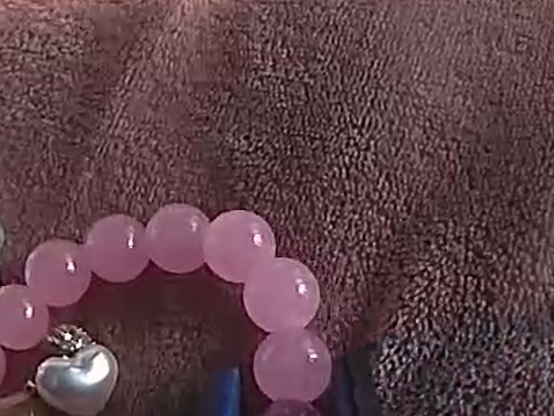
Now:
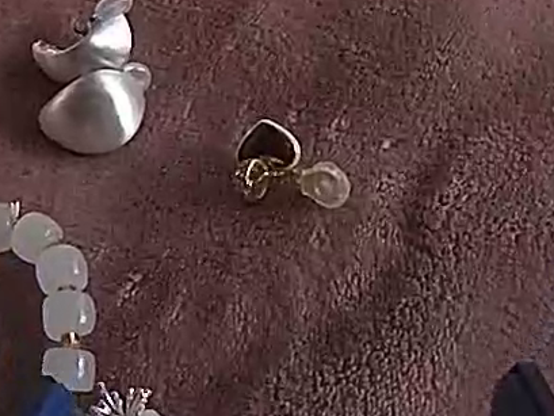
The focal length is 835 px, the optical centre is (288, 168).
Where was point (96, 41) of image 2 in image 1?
out of view
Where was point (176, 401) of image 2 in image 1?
out of view
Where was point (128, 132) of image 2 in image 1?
out of view
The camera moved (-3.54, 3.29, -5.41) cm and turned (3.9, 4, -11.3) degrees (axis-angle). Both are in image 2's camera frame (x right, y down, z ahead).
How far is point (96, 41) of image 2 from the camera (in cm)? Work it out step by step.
In image 1: out of view, so can't triangulate
Estimated depth ≈ 19.8 cm
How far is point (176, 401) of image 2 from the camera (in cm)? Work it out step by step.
In image 1: out of view, so can't triangulate
Estimated depth ≈ 15.4 cm
